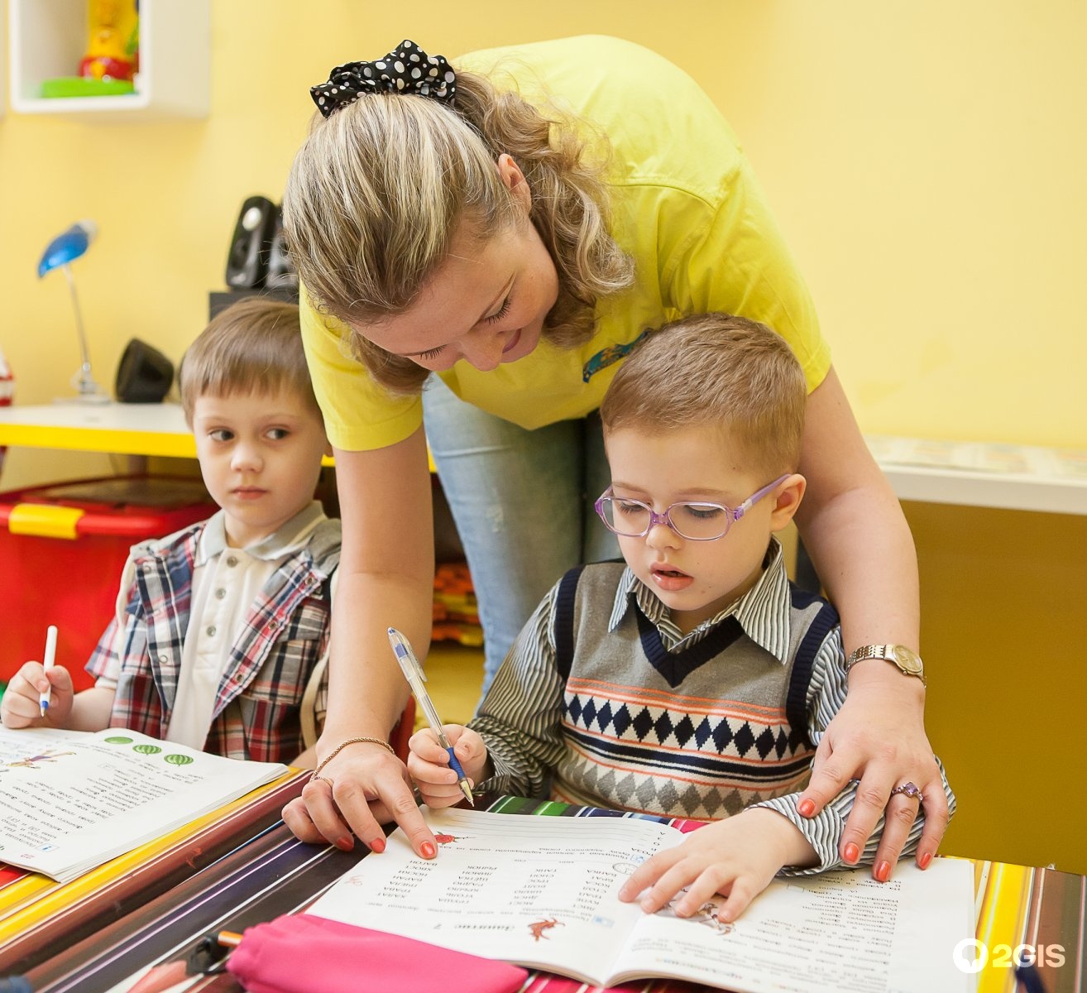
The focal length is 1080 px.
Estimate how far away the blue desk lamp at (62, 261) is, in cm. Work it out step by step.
Edge pixels: (71, 225), (84, 401)
Real size ≈ 38.2 cm
Size in pixels = √((84 - 71)² + (401 - 225)²) = 176 px
Depth = focal length · real size / size in pixels = 1080 · 38.2 / 176 = 234.4 cm
